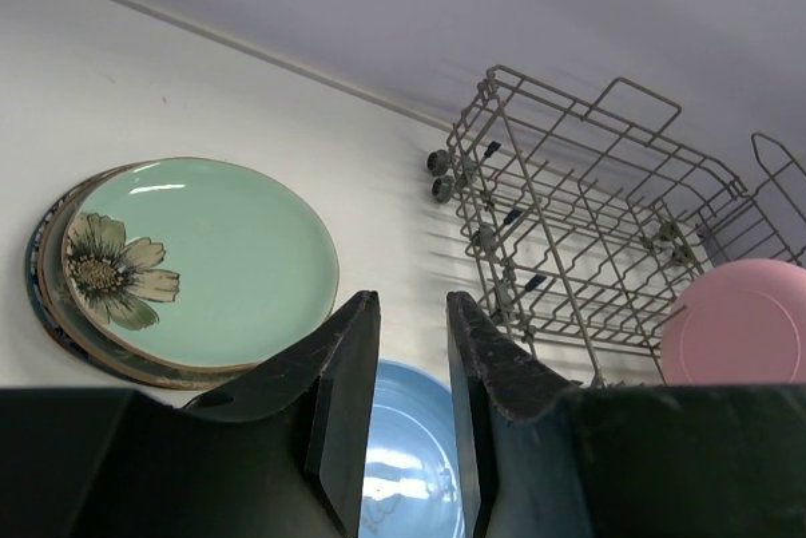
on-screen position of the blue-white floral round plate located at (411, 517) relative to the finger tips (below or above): below
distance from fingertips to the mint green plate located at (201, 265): 31.3 centimeters
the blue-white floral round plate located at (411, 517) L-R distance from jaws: left: 1.0 centimeters
